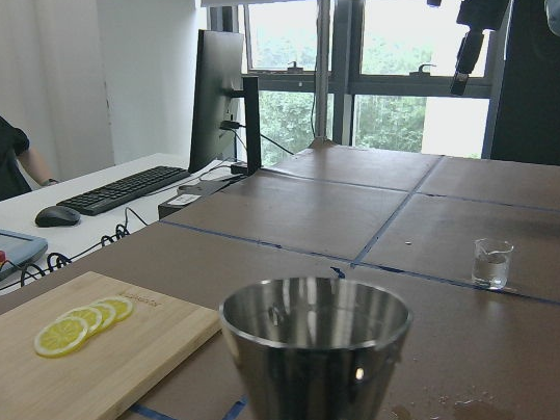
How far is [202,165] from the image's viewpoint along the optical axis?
3.800 ft

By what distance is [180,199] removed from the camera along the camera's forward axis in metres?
1.170

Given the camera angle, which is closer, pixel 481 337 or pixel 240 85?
pixel 481 337

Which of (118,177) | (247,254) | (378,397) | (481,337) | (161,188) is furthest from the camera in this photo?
(118,177)

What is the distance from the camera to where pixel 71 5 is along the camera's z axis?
2.302 metres

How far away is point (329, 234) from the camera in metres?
0.866

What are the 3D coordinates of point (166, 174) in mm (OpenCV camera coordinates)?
(-367, -116, 1563)

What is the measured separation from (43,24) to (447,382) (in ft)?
8.452

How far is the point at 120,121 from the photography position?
8.025 ft

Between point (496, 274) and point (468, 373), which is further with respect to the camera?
point (496, 274)

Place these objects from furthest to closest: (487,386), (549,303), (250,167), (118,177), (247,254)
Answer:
(118,177), (250,167), (247,254), (549,303), (487,386)

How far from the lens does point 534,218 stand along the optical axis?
0.933 metres

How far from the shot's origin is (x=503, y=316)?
2.003 ft

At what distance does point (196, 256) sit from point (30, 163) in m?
1.547

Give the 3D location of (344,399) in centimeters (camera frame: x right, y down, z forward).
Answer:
(2.9, 8.4, 21.3)

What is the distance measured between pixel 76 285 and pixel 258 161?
782mm

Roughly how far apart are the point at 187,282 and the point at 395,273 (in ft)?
1.010

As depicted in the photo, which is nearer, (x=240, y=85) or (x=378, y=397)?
(x=378, y=397)

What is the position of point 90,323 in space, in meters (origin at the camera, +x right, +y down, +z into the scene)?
(-0.217, 0.131, 0.548)

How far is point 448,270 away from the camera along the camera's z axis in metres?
0.732

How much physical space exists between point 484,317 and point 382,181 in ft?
2.004

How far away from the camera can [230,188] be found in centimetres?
113.3

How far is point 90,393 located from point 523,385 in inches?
16.90
